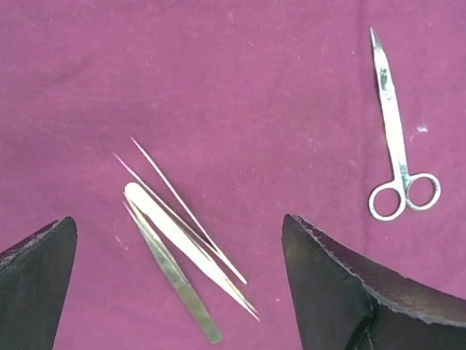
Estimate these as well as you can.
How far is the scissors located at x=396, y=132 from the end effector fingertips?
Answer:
206 mm
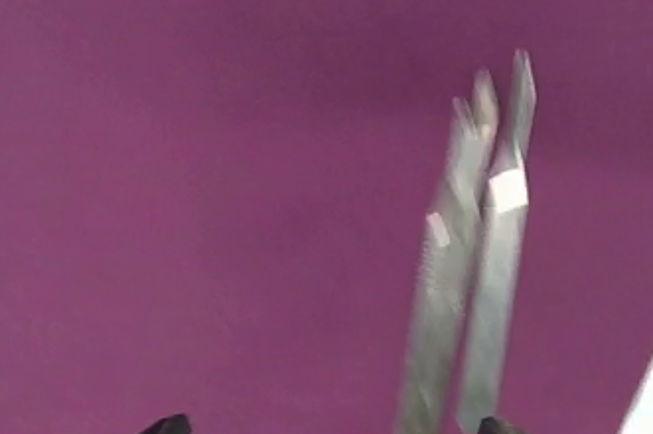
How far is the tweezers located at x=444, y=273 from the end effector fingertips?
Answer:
93 mm
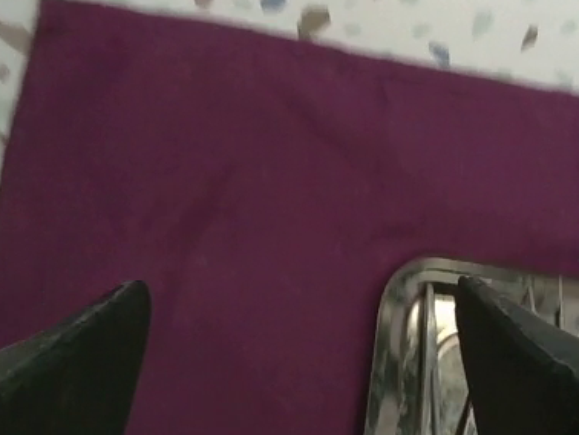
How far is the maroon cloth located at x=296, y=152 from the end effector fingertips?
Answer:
183 mm
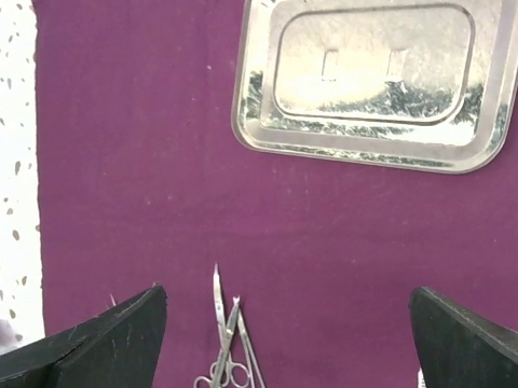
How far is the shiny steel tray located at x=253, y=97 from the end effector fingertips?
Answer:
311 mm
